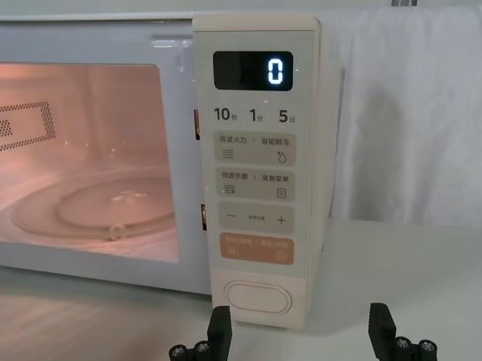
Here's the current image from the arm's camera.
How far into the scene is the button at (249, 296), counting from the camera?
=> Its depth is about 29.2 cm.
